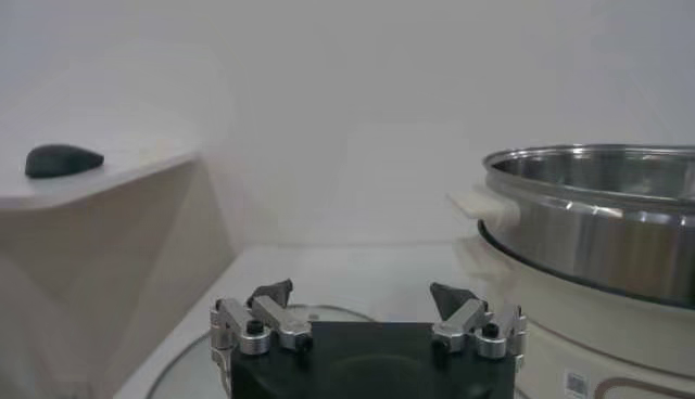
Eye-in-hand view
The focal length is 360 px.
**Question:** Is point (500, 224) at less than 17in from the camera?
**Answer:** Yes.

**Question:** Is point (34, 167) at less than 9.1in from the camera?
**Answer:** No.

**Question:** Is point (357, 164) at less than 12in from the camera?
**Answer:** No.

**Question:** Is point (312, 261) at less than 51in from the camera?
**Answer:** Yes.

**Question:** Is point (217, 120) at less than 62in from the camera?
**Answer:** Yes.

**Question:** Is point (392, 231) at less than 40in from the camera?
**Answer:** Yes.

